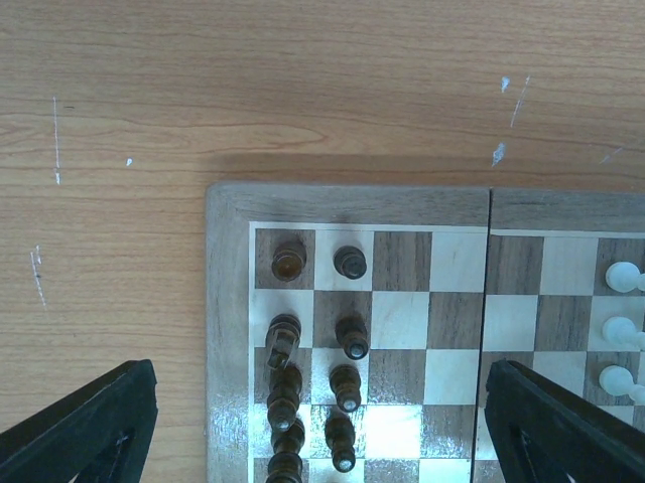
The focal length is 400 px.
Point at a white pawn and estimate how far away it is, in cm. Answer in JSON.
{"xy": [617, 381], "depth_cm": 20.6}
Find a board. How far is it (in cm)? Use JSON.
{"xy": [450, 267], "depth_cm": 20.1}
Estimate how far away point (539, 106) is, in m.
0.22
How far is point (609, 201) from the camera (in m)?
0.20
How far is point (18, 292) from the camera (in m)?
0.22
